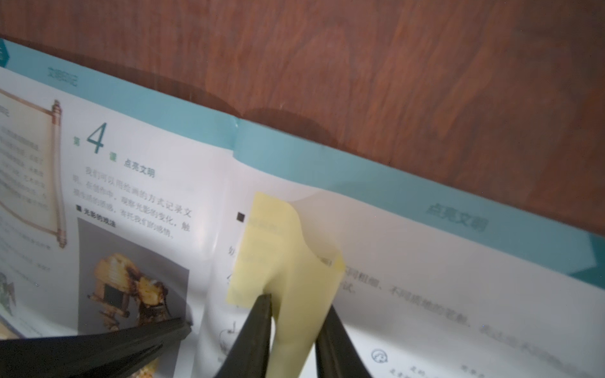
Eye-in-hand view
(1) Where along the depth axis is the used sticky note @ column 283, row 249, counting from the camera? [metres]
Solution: About 0.086 m
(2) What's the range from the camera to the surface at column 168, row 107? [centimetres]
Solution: About 9.5 cm
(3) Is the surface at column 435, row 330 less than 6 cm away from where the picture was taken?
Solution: No
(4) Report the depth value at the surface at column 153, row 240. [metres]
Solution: About 0.112 m
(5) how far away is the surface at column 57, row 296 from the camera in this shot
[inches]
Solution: About 5.4 in
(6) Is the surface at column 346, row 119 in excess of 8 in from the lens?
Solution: No
